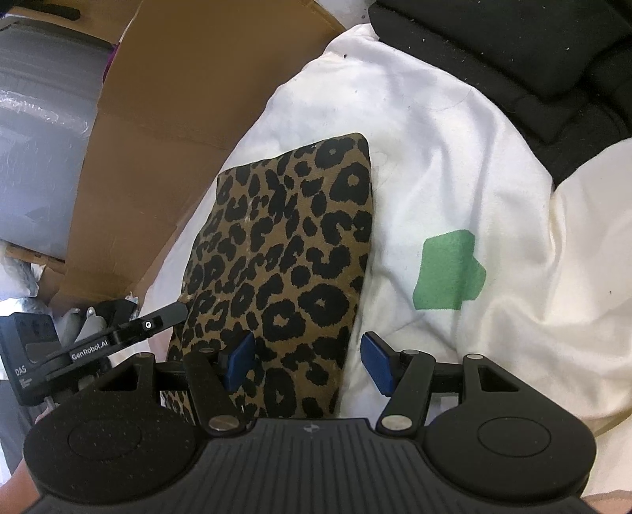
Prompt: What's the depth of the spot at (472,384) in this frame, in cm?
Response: approximately 6.3 cm

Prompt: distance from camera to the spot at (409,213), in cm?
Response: approximately 13.9 cm

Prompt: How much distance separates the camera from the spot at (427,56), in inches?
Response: approximately 5.3 in

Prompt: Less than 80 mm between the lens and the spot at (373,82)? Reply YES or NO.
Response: NO

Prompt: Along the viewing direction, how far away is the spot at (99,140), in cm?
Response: approximately 27.5 cm

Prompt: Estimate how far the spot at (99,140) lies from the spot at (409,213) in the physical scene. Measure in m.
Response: approximately 0.369 m

